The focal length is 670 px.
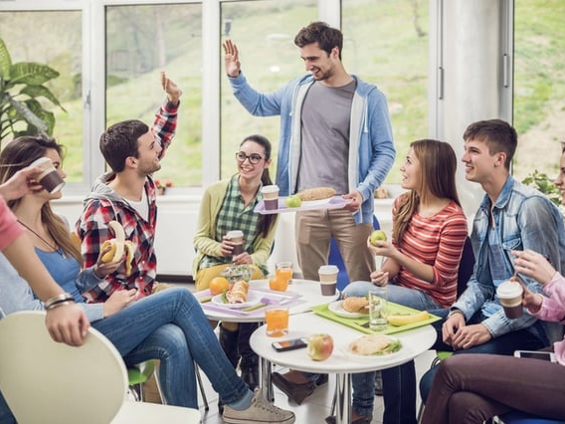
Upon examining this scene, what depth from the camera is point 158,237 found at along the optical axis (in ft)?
18.4

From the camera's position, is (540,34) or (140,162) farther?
(540,34)

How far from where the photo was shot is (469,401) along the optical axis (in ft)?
6.22

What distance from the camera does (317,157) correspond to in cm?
346

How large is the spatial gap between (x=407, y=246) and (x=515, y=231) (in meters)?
0.56

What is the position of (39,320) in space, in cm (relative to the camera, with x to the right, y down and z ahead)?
(-52, 23, 143)

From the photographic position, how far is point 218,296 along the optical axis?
8.49 ft

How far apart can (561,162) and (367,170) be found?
55.7 inches

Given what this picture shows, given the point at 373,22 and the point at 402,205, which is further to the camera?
the point at 373,22

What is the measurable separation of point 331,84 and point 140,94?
275 cm

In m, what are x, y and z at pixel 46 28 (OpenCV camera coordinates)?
(-2.04, -1.58, 5.78)

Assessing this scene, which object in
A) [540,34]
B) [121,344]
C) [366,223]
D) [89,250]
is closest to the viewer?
[121,344]

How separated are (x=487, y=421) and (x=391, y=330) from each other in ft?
1.27

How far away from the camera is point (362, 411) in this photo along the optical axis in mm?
2712

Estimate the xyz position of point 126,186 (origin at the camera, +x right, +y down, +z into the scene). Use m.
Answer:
(-0.64, -0.10, 2.77)

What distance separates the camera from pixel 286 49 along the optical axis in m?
5.52

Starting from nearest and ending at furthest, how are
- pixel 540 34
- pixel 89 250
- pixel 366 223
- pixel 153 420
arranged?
pixel 153 420, pixel 89 250, pixel 366 223, pixel 540 34

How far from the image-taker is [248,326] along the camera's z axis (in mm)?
3182

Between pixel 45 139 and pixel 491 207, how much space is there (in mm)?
1623

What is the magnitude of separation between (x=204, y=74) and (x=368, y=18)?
1.41 metres

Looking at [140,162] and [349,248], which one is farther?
[349,248]

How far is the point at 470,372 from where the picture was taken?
6.24 ft

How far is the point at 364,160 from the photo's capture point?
11.2 ft
